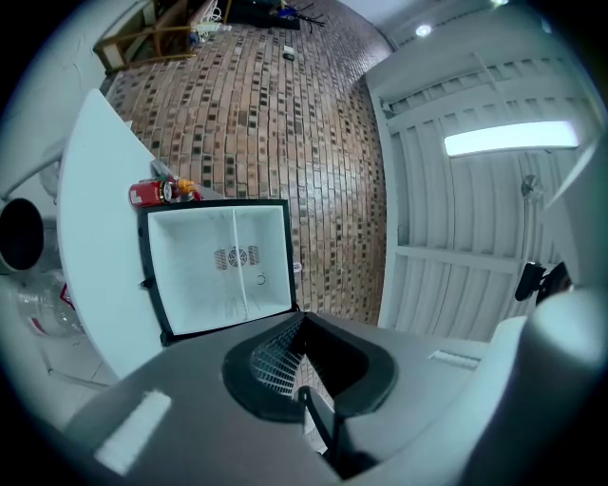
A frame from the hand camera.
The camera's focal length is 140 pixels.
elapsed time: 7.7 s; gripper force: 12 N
- I want to know how far the surface at (x=321, y=196) is from the camera.
- ~95.0cm
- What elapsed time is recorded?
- The recorded elapsed time is 7.7 s.
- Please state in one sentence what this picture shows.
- The picture is a wide-angle view, seemingly turned on its side, of a white, dark-rimmed container on a white surface, with a brick-patterned area behind it and part of a gripper in the foreground.
- Answer this for the image: the surface at (x=284, y=201) closer to the camera than the surface at (x=323, y=294)? True or false?
- True
- From where the camera sits, does the surface at (x=256, y=203) lie nearer than the point seen at (x=218, y=266)? True or false?
- True
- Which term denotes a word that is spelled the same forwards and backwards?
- A palindrome
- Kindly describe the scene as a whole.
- A fisheye camera looks past a dark gripper towards an open white container with a dark rim, beside which lies a small red object. A large brick-patterned area fills the middle of the view, with wooden furniture near its far end. To the right are white panelling with beams and a bright rectangular light.
